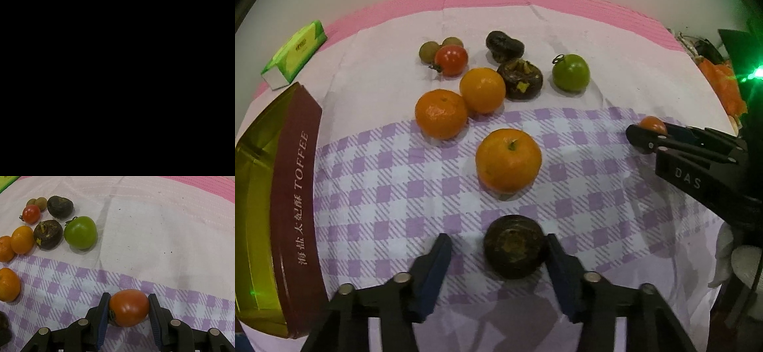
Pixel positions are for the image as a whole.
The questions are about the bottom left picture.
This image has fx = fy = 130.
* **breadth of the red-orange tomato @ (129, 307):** 3.2 cm.
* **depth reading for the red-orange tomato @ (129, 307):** 9.7 cm.
